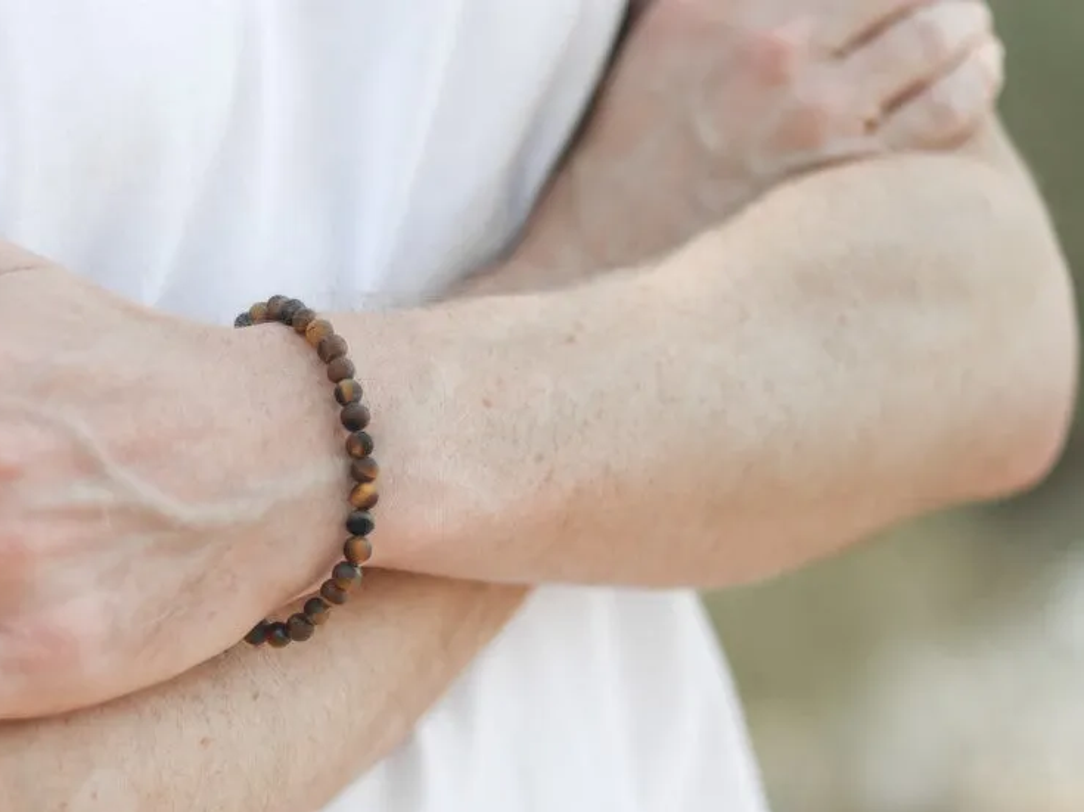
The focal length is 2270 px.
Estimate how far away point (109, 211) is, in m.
0.479
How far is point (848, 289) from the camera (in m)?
0.522
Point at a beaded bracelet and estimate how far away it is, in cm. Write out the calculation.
Location: (359, 469)
Edge pixels: (323, 319), (329, 616)
Size in pixels = √((329 − 323)² + (616 − 319)²) = 297 px
Actual size ≈ 6.0 cm
Distance = focal length × actual size / size in pixels = 2270 × 6.0 / 297 = 45.9 cm
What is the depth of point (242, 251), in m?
0.504
